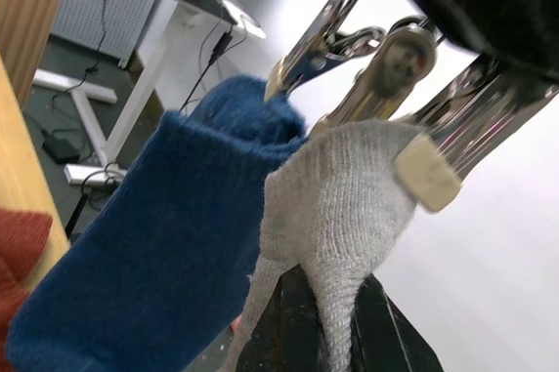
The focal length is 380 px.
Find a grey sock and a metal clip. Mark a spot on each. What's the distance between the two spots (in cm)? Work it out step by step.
Grey sock: at (337, 207), depth ≈ 8.4 cm
Metal clip: at (404, 59), depth ≈ 10.8 cm
Offset across the image ≈ 4.9 cm
Depth offset = 10.8 − 8.4 = 2.4 cm
Total distance = √(offset across the image² + depth offset²) = √(4.9² + 2.4²) = 5.5 cm
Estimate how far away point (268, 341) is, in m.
0.065
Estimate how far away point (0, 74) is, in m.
0.333
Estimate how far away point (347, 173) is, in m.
0.088
